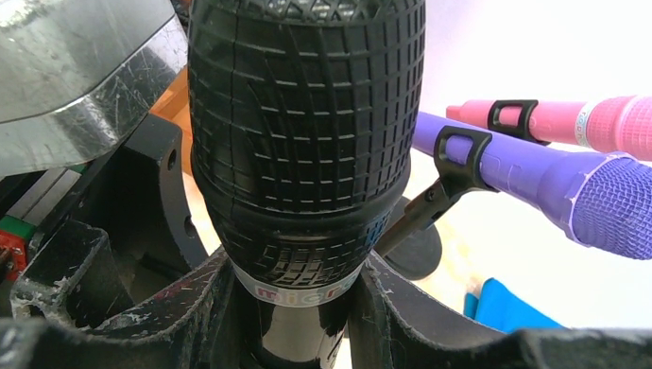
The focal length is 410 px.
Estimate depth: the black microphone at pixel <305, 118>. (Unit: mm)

I'd estimate 69 millimeters.

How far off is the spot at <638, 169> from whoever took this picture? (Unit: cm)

Roughly 19.3 centimeters from the viewpoint.

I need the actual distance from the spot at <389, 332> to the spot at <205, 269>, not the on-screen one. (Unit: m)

I'd say 0.055 meters.

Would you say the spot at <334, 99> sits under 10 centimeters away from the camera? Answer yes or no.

yes

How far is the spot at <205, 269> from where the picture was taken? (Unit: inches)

About 4.2 inches from the camera.

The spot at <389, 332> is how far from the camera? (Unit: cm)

Its depth is about 7.2 centimeters.

